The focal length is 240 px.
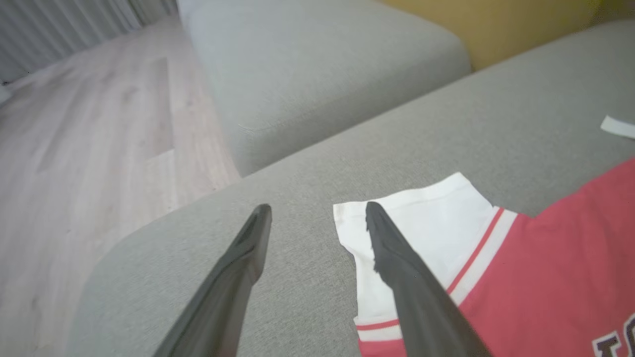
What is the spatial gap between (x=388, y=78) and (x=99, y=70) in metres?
2.540

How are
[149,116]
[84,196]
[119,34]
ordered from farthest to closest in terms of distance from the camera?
1. [119,34]
2. [149,116]
3. [84,196]

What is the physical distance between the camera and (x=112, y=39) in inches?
97.79

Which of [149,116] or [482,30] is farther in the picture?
[149,116]

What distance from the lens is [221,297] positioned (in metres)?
0.064

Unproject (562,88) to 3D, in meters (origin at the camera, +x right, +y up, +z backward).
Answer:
(0.320, 0.132, -0.300)

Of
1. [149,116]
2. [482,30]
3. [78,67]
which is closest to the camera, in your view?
[482,30]

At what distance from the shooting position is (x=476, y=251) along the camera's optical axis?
0.192 m

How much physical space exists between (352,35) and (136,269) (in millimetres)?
586

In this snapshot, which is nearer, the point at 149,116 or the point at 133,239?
the point at 133,239

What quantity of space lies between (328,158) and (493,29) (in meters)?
0.505

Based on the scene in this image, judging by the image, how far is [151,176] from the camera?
0.933 metres

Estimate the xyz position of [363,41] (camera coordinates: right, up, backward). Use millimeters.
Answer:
(99, 316, -514)

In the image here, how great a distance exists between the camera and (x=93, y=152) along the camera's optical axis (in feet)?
3.712

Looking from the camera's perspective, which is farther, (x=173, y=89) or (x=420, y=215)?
(x=173, y=89)

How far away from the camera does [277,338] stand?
0.618ft

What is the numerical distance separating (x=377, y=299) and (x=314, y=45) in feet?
1.750

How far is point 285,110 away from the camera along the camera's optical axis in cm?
44.5

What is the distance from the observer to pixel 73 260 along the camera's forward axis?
749 mm

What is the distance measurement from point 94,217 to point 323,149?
981mm

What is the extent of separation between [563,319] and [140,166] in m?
1.238

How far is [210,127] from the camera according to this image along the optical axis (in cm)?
106.7

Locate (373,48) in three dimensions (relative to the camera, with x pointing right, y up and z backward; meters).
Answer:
(0.117, 0.293, -0.498)
